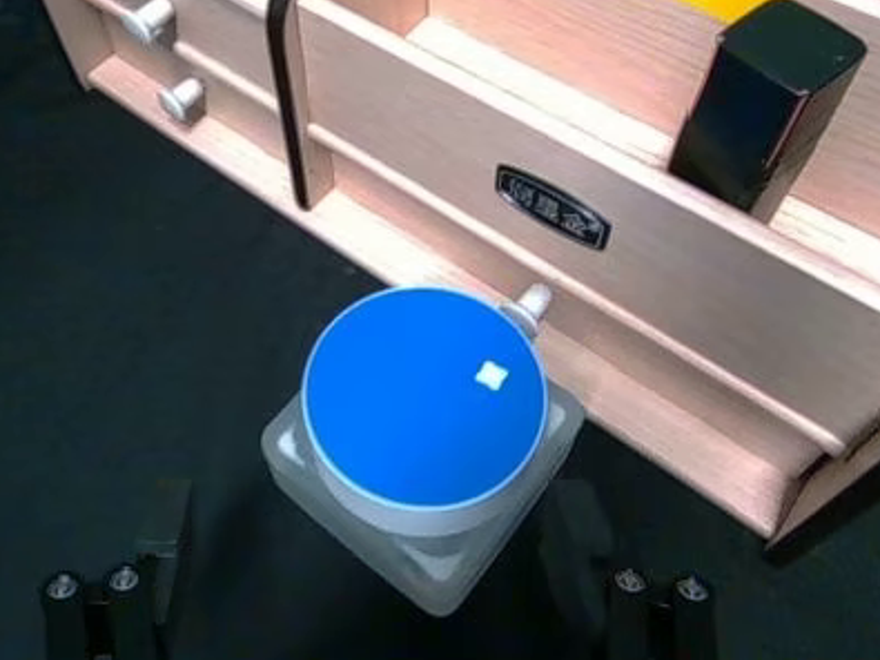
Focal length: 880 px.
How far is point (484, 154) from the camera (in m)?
0.208
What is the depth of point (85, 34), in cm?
31.7
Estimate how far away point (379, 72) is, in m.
0.216
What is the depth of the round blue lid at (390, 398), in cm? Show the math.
Real span ≈ 5.3 cm
Edges: (304, 398), (544, 398)
Apparent span = 544 − 304 = 240 px
Distance = focal length × real span / apparent span = 880 × 5.3 / 240 = 19.4 cm
